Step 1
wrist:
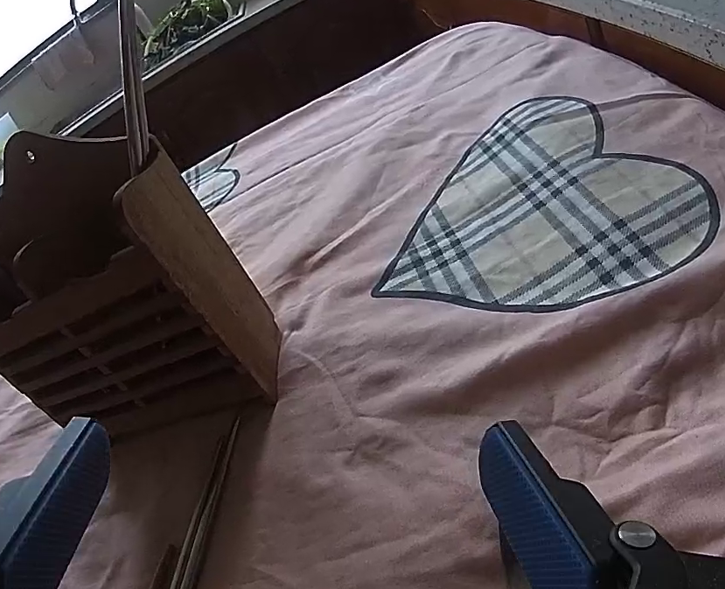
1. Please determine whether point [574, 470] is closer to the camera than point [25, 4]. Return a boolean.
true
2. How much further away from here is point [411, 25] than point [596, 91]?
approximately 77.5 centimeters
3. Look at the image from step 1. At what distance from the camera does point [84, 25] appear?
approximately 151.6 centimeters
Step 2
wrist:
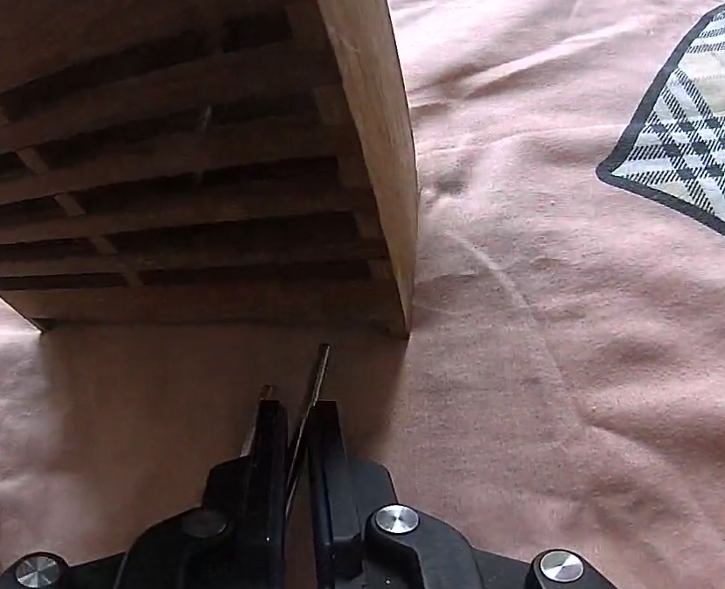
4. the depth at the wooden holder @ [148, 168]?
approximately 10.1 centimeters
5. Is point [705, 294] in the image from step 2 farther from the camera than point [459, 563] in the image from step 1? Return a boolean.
false
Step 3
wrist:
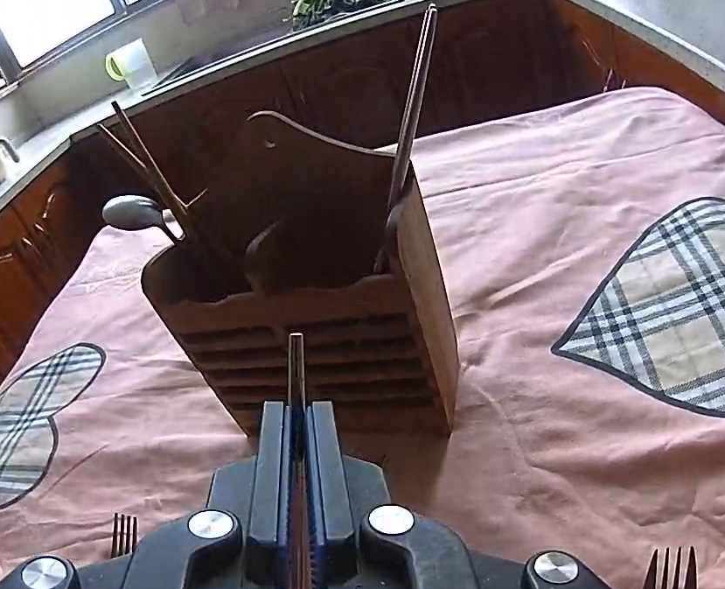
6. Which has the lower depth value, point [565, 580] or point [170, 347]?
point [565, 580]
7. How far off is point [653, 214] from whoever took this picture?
approximately 38.2 centimeters
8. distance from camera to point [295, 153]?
approximately 27.9 centimeters
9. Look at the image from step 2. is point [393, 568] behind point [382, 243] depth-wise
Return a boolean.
false
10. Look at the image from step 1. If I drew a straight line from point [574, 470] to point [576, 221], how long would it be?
approximately 13.8 centimeters
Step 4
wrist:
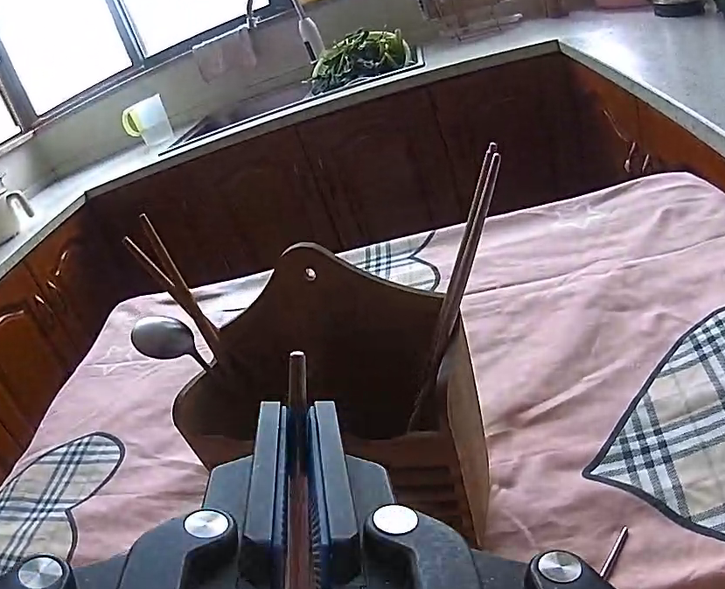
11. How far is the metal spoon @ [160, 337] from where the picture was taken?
approximately 28.5 centimeters
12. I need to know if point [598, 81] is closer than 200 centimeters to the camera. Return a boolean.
true
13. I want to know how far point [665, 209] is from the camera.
approximately 50.1 centimeters
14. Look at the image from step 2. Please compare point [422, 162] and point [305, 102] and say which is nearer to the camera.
point [305, 102]
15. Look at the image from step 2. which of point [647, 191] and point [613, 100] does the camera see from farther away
point [613, 100]
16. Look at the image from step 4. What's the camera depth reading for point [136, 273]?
approximately 160.9 centimeters
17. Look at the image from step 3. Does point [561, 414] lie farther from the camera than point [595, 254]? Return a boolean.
false
